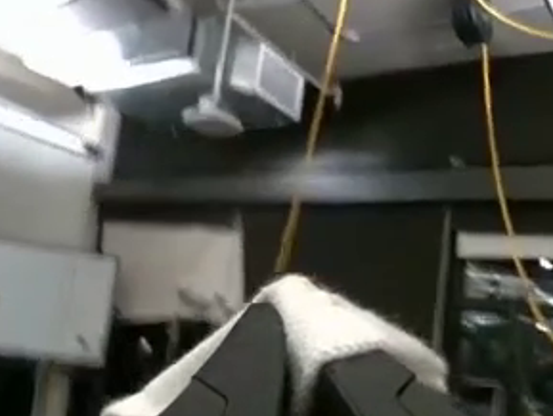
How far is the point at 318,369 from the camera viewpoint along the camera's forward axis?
3.21 inches

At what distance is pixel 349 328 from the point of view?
0.090 m

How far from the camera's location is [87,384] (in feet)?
16.339

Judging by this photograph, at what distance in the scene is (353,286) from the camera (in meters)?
3.916

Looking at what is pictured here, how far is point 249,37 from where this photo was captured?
363.3 cm

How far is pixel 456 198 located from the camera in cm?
364.5

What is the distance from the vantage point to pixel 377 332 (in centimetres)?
8.9

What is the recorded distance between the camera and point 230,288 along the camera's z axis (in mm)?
4412
